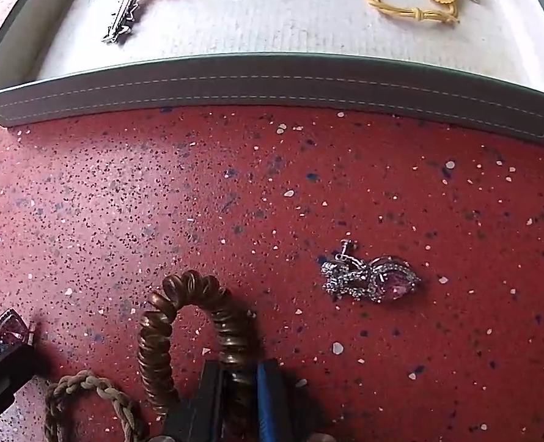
The surface at column 62, row 232 vs the surface at column 265, row 62: is the first one nearer the camera?
A. No
B. Yes
A
The surface at column 422, row 334 vs the surface at column 213, row 214: is the first one nearer the camera?
A. Yes
B. No
A
What's the straight distance from the surface at column 359, row 206 over to the surface at column 425, row 224? In cm, please.
2.6cm
What is the Euclidean distance between the surface at column 27, row 364 and the surface at column 422, row 334?
A. 10.7cm
B. 15.5cm
B
